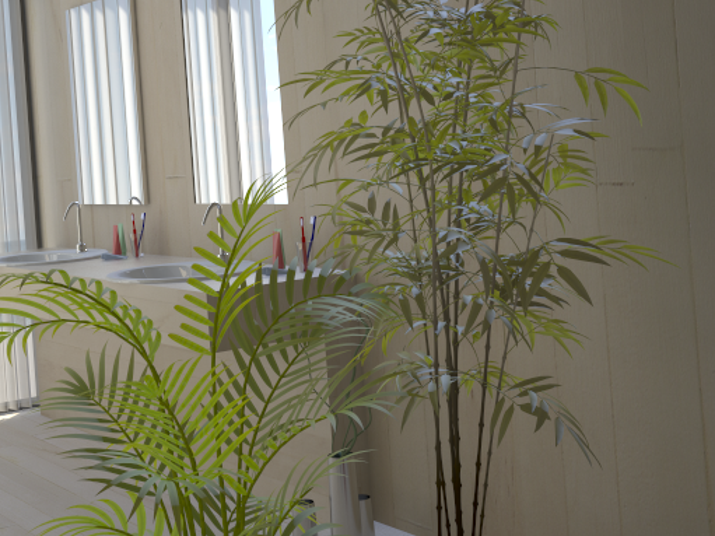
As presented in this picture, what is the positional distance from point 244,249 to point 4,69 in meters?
1.99

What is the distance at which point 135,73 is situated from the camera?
4.90 m

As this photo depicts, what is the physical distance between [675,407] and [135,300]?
1773 millimetres

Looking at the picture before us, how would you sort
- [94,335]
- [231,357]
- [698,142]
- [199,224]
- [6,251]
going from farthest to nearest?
[6,251]
[94,335]
[199,224]
[231,357]
[698,142]

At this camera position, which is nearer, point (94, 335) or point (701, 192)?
point (701, 192)

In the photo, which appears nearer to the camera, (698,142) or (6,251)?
(698,142)

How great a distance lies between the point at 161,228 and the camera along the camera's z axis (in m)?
4.90

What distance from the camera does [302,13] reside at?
3.93 meters

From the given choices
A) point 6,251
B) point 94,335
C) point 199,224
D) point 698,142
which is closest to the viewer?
point 698,142

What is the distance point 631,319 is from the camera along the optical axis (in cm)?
299

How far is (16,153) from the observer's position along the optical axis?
5780mm

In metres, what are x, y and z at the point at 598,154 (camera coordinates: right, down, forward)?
(0.58, -0.27, 3.00)

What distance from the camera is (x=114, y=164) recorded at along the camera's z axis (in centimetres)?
515

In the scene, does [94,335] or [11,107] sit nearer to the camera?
[94,335]

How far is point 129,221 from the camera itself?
16.9 feet

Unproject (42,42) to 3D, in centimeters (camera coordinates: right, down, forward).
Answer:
(-148, -106, 570)

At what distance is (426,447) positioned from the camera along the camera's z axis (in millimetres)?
3686

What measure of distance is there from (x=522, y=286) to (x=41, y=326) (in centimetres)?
373

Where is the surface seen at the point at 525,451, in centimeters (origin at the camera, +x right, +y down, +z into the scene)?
(44, 48, 334)

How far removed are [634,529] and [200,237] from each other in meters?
2.14

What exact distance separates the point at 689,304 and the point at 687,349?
103 millimetres

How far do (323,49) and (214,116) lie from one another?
29.6 inches

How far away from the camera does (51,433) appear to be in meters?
5.42
